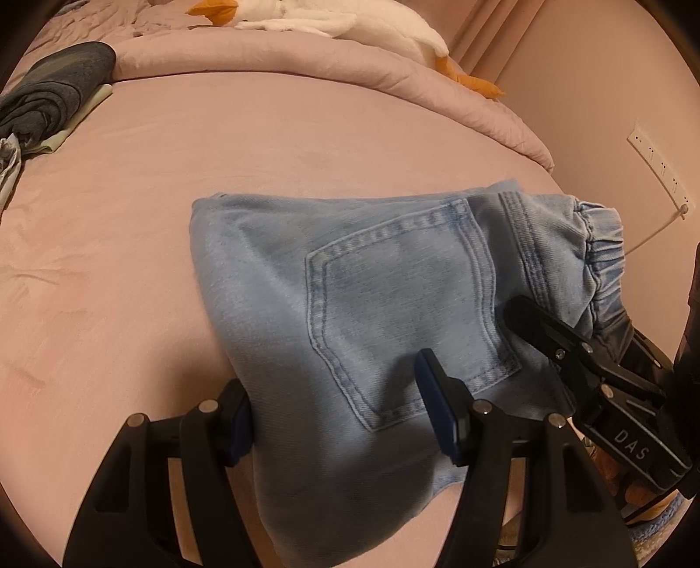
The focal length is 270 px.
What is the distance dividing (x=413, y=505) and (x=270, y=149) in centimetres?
30.4

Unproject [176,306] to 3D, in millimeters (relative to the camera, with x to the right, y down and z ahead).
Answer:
(-102, 11, 137)

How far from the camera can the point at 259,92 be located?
301 millimetres

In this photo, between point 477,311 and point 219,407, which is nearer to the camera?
point 219,407

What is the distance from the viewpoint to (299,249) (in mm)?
132

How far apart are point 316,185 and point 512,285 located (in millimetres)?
181

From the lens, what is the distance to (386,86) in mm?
428

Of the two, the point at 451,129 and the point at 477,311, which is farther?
the point at 451,129

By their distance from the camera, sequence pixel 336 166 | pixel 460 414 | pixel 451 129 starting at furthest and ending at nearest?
1. pixel 451 129
2. pixel 336 166
3. pixel 460 414

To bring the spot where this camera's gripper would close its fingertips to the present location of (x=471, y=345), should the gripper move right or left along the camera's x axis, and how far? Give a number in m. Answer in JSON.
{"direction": "right", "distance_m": 0.064}

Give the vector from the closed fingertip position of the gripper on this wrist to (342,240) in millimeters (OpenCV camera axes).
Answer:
(-3, -59, 6)

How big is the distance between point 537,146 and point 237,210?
0.910 meters

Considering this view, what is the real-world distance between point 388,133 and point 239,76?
0.272 meters

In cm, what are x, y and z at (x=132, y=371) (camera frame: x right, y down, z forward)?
(-11.9, 4.6, 10.9)

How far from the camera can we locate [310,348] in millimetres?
119

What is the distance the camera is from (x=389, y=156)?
11.92 inches

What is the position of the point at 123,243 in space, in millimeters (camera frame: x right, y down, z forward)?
(-159, -32, 140)

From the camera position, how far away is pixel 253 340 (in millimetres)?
107

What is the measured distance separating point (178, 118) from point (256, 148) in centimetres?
12.4

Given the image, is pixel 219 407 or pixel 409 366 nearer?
pixel 219 407

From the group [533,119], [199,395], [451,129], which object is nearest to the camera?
[199,395]

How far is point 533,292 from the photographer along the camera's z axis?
0.114 metres

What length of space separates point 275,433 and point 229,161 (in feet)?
0.730

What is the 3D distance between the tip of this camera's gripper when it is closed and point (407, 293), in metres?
0.043

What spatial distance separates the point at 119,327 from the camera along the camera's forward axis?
0.380 feet

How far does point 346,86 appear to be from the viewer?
402 mm

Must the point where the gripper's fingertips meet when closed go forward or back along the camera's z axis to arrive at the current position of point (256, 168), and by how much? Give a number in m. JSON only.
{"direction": "forward", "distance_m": 0.086}
